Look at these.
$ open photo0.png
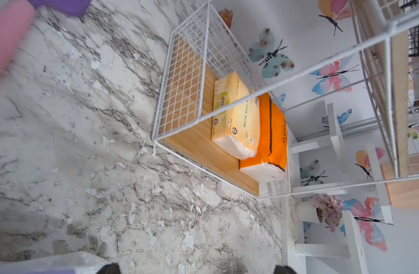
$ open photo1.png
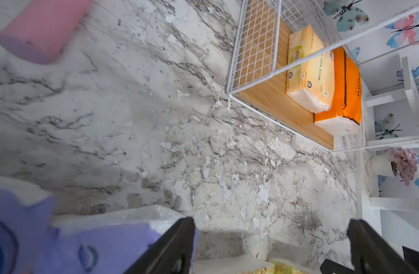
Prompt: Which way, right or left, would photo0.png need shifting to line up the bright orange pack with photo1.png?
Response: right

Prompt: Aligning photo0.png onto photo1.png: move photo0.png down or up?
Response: up

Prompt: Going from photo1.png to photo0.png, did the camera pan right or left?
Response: right

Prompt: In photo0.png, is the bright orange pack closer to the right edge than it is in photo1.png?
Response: no

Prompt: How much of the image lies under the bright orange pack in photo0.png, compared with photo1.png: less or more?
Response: less

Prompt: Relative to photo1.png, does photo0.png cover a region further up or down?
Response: up

